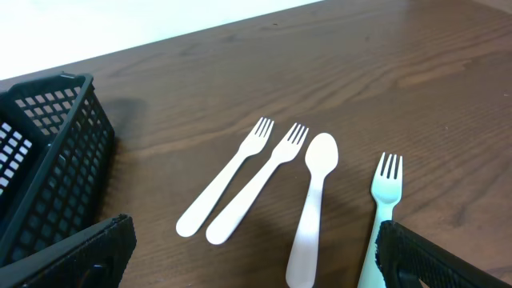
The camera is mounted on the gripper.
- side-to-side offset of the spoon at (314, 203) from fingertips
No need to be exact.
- Right: 6 centimetres.
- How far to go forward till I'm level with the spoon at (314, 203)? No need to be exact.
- 13 centimetres.
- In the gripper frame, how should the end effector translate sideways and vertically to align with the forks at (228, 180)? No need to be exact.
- Left: 3 centimetres, down: 8 centimetres.
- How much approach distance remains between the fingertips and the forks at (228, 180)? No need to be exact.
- 16 centimetres.
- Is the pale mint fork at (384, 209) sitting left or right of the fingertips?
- Right.
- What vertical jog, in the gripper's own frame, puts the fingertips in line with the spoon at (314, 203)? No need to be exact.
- Down: 8 centimetres.
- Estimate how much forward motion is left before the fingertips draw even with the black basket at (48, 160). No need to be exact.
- 11 centimetres.
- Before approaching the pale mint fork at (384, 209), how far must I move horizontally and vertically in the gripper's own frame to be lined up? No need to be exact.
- Right: 11 centimetres, down: 8 centimetres.
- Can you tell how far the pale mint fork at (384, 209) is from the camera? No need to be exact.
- 23 centimetres.
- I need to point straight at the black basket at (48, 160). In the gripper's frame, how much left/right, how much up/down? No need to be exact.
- Left: 17 centimetres, down: 3 centimetres.
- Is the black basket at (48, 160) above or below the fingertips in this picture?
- Above.
